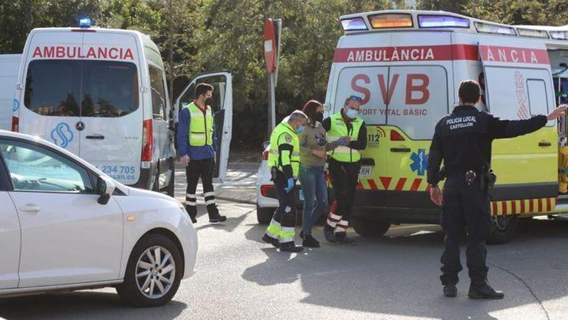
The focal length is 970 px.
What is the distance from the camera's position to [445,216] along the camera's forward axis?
27.1ft

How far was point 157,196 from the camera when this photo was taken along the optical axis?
7965 mm

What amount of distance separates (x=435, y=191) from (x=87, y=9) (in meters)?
21.7

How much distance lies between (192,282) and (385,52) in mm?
3891

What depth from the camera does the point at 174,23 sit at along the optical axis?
3008 cm

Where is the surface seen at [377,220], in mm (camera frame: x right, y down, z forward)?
(1112, 715, 11602)

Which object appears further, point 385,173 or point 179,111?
point 179,111

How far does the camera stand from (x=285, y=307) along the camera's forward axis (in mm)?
7809

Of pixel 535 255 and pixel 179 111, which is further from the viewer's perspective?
pixel 179 111

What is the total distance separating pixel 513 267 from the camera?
32.1 ft

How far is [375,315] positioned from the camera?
7508 millimetres

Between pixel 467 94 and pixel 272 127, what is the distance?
6.50 metres

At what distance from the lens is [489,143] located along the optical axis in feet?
26.9

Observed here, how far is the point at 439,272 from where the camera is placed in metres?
9.45

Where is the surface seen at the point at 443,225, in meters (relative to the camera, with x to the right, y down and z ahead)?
(1.35, 0.55, 8.27)

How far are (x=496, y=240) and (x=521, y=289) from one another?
9.37 ft

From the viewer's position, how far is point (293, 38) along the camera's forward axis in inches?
1074

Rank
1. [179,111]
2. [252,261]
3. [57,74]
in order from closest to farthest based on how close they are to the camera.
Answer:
1. [252,261]
2. [57,74]
3. [179,111]

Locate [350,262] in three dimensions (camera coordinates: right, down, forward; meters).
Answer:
(0.70, 1.06, 10.16)

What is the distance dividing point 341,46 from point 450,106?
1620 millimetres

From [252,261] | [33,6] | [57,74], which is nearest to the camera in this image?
[252,261]

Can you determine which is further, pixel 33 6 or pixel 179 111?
pixel 33 6

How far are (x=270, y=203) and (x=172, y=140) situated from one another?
2.88 m
